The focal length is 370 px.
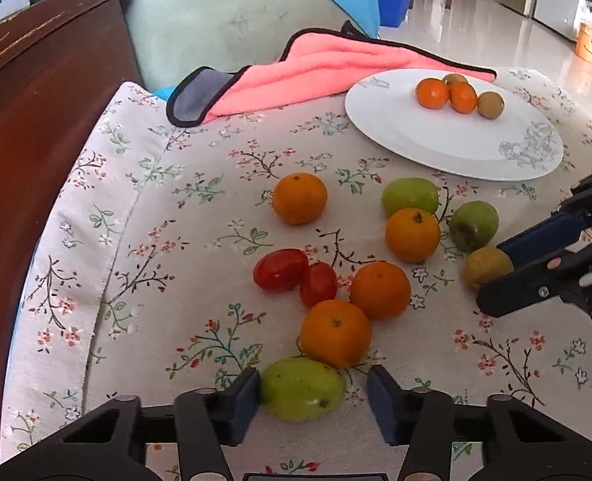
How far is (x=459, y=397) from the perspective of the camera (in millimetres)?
149

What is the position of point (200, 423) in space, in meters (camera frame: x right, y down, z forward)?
(-0.024, 0.044, 0.079)

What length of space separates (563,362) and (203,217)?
0.789ft

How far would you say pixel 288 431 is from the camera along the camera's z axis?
148mm

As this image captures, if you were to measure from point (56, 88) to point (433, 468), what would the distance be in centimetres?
33.8

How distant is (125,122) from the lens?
312 mm

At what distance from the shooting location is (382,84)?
0.345 metres

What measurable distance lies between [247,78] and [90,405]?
29.6 cm

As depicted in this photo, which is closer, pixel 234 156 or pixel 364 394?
pixel 364 394

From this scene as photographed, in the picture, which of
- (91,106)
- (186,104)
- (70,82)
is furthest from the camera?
(186,104)

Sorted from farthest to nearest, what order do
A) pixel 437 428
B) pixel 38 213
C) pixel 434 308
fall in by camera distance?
pixel 38 213, pixel 434 308, pixel 437 428

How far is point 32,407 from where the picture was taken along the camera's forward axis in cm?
14.2

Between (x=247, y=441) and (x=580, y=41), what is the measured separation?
8.736 ft

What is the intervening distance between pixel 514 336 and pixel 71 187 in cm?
30.6

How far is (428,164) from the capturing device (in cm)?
24.3

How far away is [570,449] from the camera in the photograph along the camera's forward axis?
0.052 metres

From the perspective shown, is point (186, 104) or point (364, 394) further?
point (186, 104)

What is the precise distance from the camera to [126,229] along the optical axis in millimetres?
250

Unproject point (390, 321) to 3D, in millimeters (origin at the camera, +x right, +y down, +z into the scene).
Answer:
(48, 41, 180)

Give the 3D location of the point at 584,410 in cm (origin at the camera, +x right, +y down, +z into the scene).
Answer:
(15.1, 8.4, 13.2)

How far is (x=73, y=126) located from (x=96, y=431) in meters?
0.283

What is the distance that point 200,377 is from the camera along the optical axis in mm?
169

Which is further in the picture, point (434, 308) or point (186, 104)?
point (186, 104)
